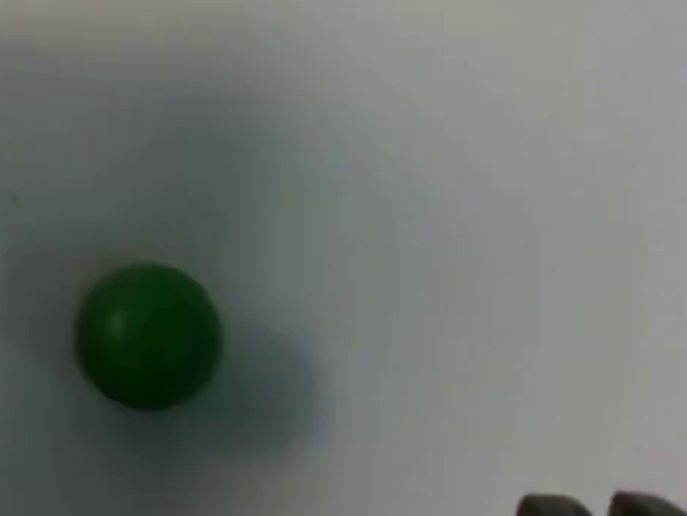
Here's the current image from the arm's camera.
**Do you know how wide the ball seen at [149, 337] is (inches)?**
Approx. 1.7 in

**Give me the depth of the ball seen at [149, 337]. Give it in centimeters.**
Approx. 25.1 cm

